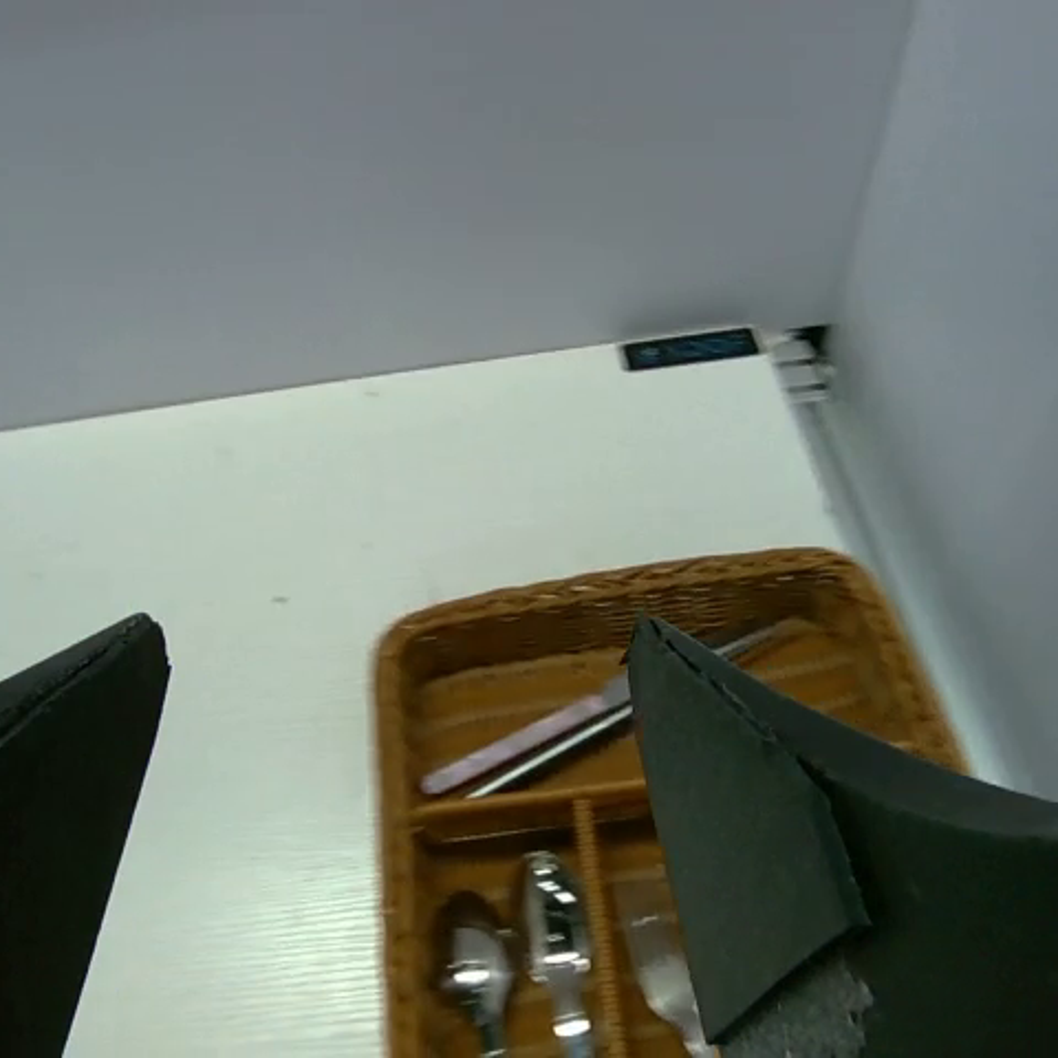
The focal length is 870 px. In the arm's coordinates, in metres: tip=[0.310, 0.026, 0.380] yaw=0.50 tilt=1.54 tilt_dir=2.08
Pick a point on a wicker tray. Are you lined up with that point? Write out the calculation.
Wicker tray: at (479, 666)
Going straight down, the gripper lands at: (545, 1006)
Gap right in the image ≈ -0.028 m
Gap up in the image ≈ 0.193 m
Image right, in the arm's axes = (cos(yaw), sin(yaw)) = (cos(0.50), sin(0.50)) = (0.878, 0.479)
Image up, in the arm's axes = (-sin(yaw), cos(yaw)) = (-0.479, 0.878)
Move = gap right × image right + gap up × image up = -0.028 × (0.878, 0.479) + 0.193 × (-0.479, 0.878) = (-0.117, 0.156) m
Target = tip + move = (0.310, 0.026) + (-0.117, 0.156) = (0.193, 0.182) m
Distance to move = √((-0.117)² + 0.156²) = 0.195 m
Lined up (within 0.02 m)? 0.195 ≥ 0.02, so no
